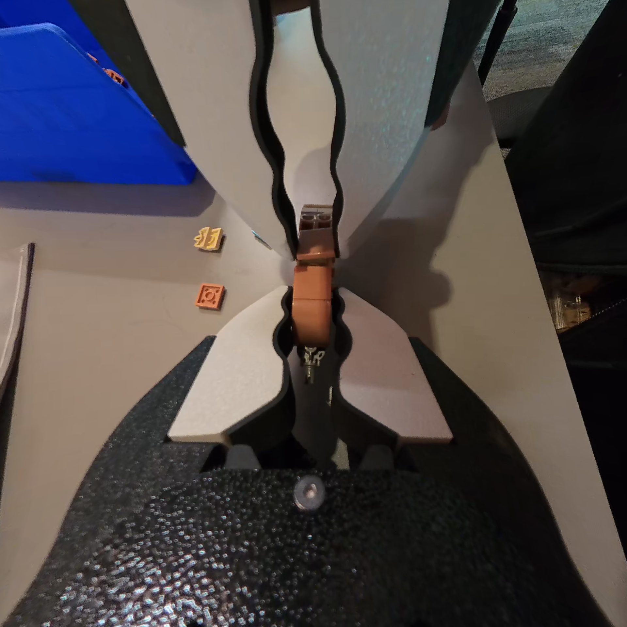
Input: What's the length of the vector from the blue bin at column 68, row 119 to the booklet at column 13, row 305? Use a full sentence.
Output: The 3D distance between the blue bin at column 68, row 119 and the booklet at column 13, row 305 comes to 13.8 centimeters.
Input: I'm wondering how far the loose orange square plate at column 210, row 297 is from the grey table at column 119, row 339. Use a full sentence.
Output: A string stretched from the grey table at column 119, row 339 to the loose orange square plate at column 210, row 297 would measure 6.8 centimeters.
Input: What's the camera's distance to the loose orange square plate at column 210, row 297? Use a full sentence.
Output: The camera is separated from the loose orange square plate at column 210, row 297 by 17.5 centimeters.
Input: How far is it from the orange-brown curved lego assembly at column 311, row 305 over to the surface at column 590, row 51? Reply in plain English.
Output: Straight-line distance, the orange-brown curved lego assembly at column 311, row 305 to the surface at column 590, row 51: 24.3 centimeters.
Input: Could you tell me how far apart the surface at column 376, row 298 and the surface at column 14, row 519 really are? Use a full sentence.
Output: Measured in 3D, the distance from the surface at column 376, row 298 to the surface at column 14, row 519 is 24.2 centimeters.
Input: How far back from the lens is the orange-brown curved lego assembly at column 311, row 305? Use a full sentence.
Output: The orange-brown curved lego assembly at column 311, row 305 appears at a camera distance of 10.9 centimeters.
